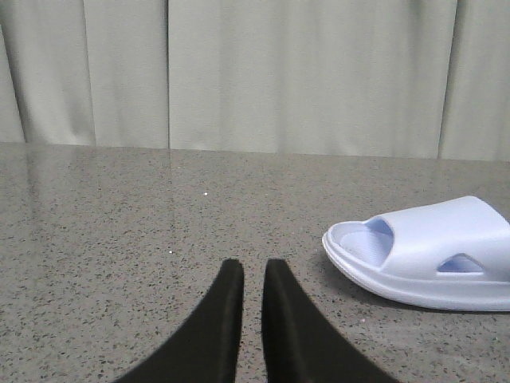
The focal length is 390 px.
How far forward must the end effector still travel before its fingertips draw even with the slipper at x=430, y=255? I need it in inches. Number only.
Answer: 5.3
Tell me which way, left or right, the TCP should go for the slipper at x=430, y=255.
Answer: right
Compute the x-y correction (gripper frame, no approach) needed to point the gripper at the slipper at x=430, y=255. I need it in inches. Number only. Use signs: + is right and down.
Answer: (4.8, 2.9)
